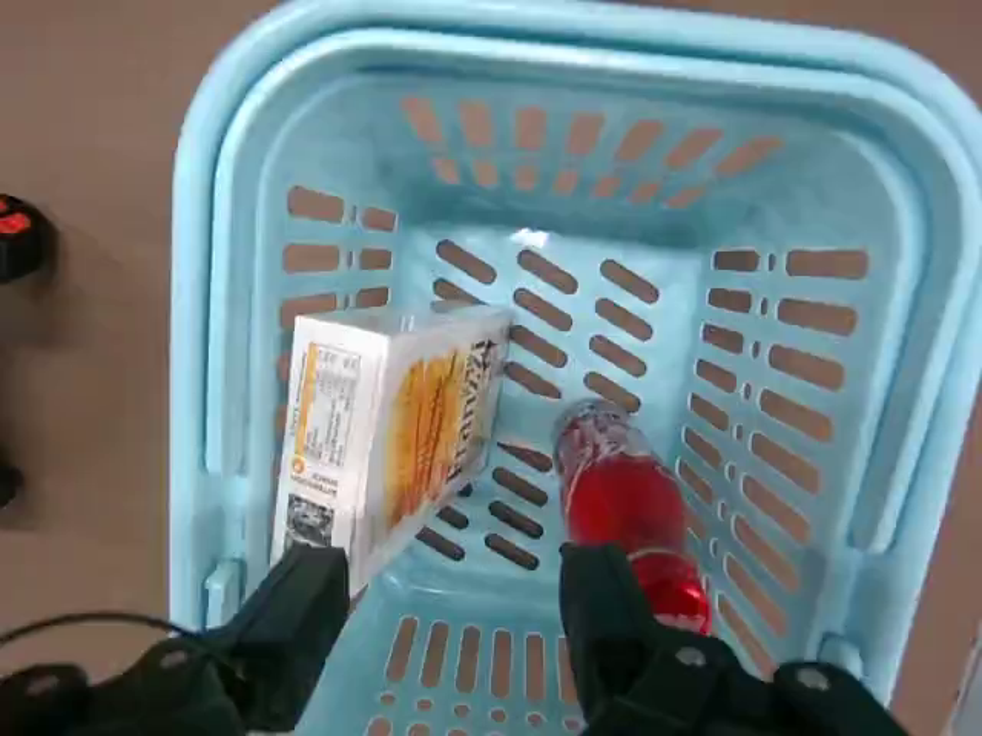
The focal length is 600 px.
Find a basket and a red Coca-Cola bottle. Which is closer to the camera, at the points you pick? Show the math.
Basket: at (717, 213), depth ~ 27.9 cm
Red Coca-Cola bottle: at (622, 497), depth ~ 22.6 cm
Depths: 22.6 < 27.9
Closer: red Coca-Cola bottle
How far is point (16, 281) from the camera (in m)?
0.355
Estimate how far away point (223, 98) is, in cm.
16.0
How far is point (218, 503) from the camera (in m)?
0.190
